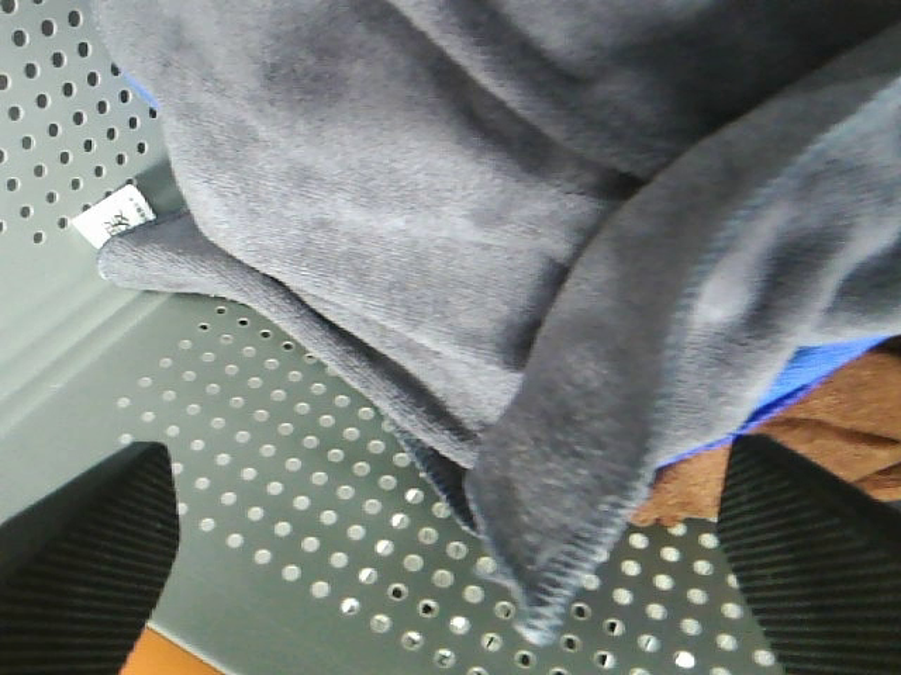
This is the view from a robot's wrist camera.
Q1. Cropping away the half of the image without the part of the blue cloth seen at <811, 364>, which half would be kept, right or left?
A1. Right

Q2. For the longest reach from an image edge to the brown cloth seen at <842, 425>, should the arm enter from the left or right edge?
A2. Left

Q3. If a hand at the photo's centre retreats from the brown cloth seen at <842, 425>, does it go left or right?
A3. Left

